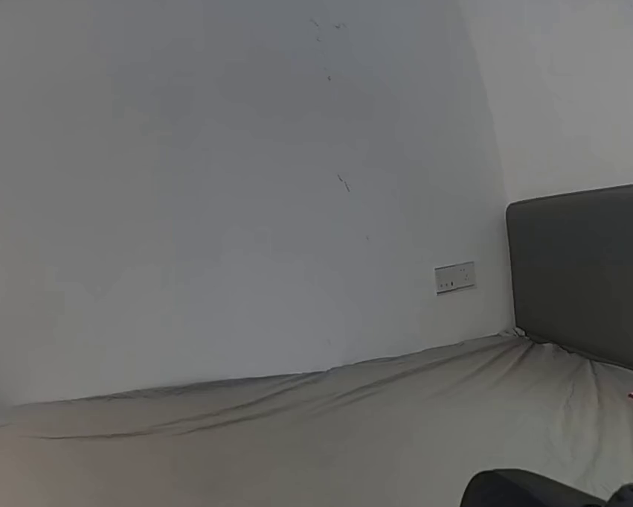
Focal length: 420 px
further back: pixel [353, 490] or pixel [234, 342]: Pixel [234, 342]
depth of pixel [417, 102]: 156 cm
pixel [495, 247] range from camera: 163 cm
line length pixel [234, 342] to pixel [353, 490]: 79 cm
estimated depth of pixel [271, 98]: 145 cm
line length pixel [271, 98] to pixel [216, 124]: 22 cm
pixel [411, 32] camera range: 156 cm
